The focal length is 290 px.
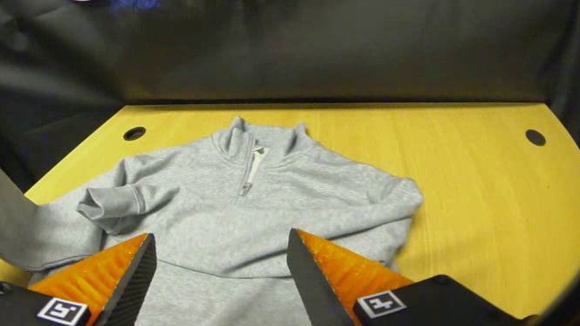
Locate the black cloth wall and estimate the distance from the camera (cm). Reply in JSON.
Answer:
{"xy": [268, 33], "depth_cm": 46.3}

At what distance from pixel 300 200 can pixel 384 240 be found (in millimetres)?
144

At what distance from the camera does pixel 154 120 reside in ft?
1.973

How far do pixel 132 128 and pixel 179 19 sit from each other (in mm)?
316

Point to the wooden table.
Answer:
(495,208)

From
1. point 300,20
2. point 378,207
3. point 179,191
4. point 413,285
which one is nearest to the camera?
point 413,285

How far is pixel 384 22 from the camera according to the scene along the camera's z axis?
427 millimetres

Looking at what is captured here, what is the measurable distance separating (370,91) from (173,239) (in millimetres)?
461

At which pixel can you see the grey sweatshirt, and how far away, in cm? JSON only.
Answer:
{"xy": [233, 252], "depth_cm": 30.0}

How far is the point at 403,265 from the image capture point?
0.284 metres

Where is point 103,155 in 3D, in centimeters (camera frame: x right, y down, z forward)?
(-39.5, -0.7, 50.7)

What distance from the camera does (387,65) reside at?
19.21 inches

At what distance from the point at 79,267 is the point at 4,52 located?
2.659 ft

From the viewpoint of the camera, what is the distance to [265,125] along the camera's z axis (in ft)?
1.748

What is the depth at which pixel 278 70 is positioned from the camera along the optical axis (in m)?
0.520

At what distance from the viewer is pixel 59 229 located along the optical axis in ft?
1.008

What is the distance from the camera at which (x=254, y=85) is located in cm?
54.9

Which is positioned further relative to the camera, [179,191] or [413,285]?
[179,191]

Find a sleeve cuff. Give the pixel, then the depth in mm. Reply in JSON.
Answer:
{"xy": [111, 208], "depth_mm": 309}

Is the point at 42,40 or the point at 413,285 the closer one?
the point at 413,285

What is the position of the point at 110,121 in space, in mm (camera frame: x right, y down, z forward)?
(-467, -114, 618)
